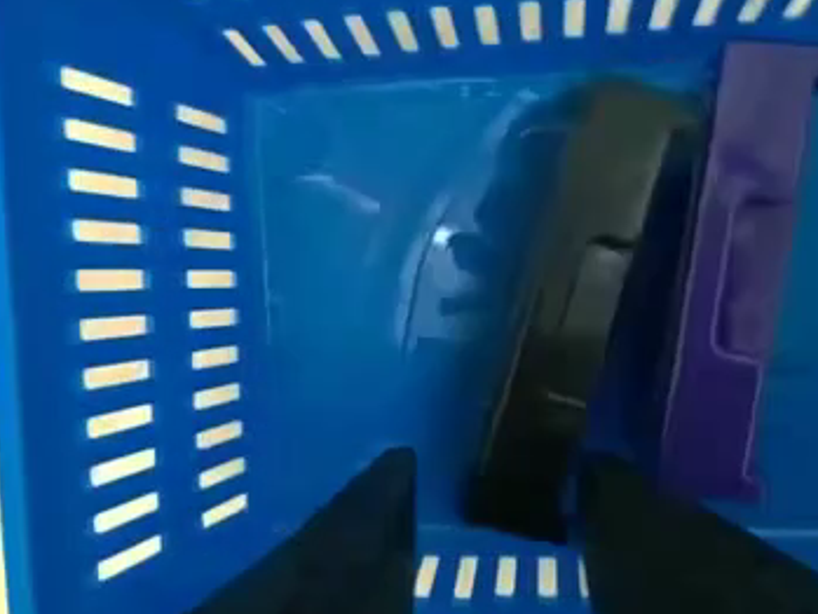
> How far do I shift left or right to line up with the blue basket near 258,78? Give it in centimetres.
Estimate: 4.0 centimetres left.
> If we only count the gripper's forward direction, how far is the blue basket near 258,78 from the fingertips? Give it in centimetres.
Looks like 4.9 centimetres.
